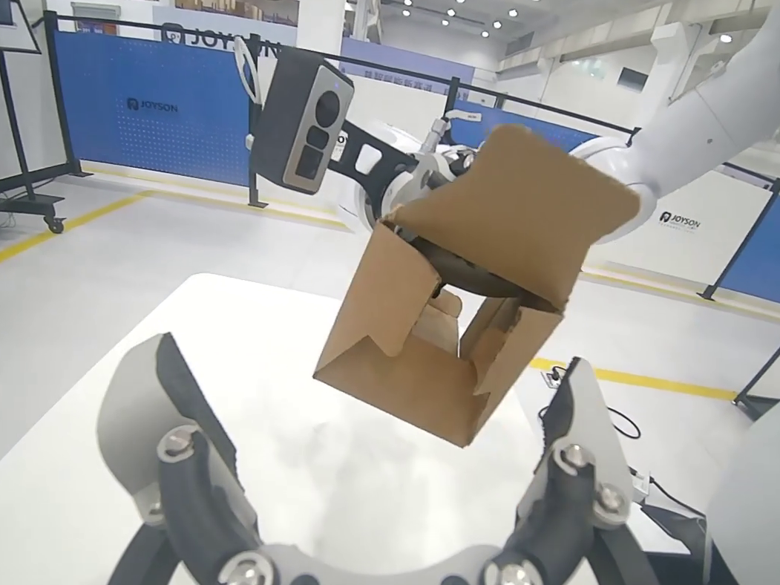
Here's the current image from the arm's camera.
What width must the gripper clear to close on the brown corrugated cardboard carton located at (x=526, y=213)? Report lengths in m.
0.077 m
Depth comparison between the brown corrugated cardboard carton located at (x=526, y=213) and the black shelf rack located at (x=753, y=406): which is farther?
the black shelf rack
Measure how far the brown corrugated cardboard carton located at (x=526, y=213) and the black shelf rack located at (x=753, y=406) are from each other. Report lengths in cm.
261.5 cm
